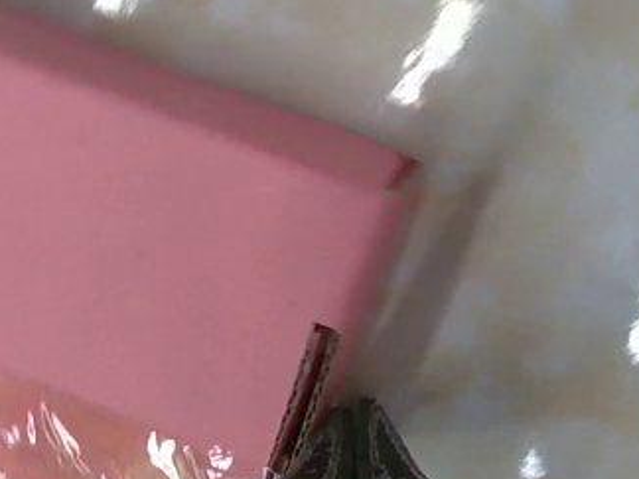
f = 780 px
The distance from the camera to point 16,351 is 132 millimeters.
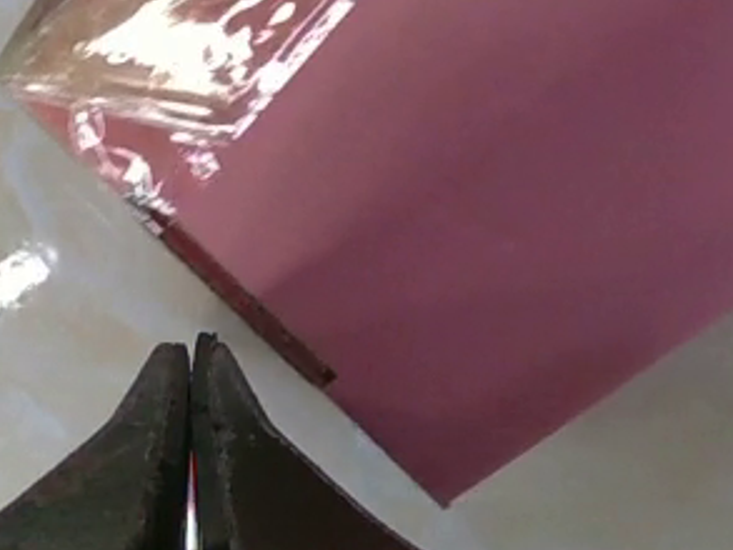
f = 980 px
The distance from the camera to point 371,123 is 112 millimeters.
